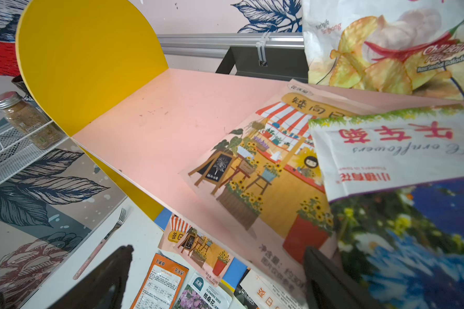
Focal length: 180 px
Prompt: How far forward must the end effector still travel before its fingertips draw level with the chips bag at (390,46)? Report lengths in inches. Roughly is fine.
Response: Roughly 5 inches

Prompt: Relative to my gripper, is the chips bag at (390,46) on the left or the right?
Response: Right

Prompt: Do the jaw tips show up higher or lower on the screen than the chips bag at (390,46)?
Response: Lower

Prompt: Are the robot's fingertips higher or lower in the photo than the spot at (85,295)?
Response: Higher

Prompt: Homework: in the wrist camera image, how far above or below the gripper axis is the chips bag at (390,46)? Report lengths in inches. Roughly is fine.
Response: Up: 4 inches

